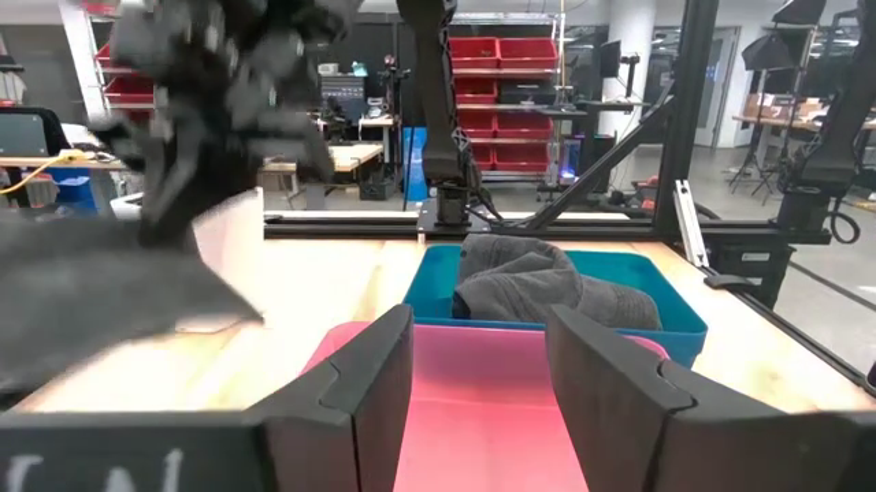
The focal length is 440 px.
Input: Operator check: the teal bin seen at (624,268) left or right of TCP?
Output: right
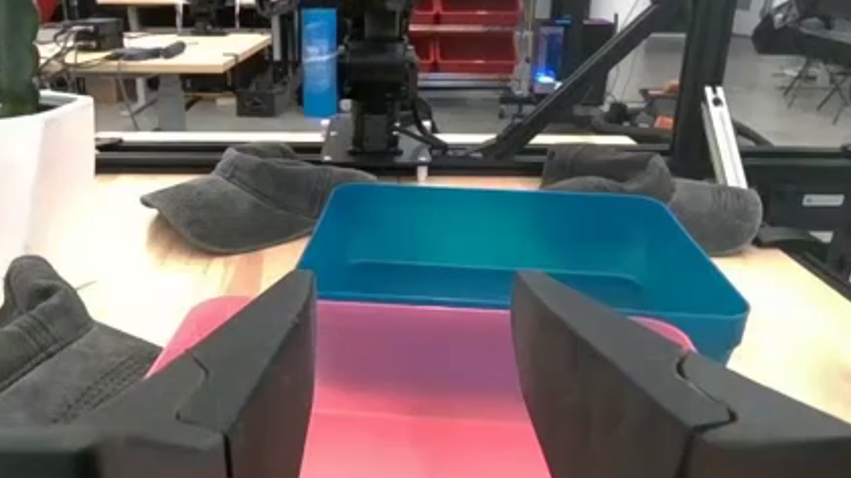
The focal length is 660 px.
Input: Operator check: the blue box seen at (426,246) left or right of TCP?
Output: right
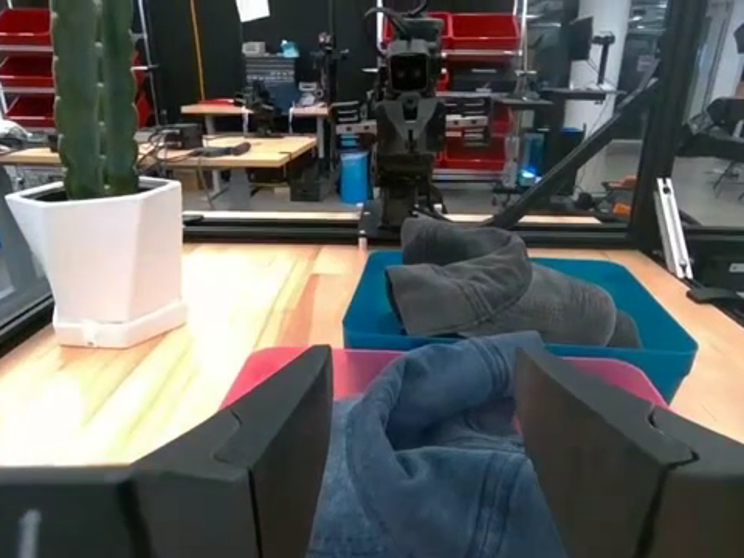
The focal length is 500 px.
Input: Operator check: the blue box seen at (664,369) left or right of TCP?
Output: right
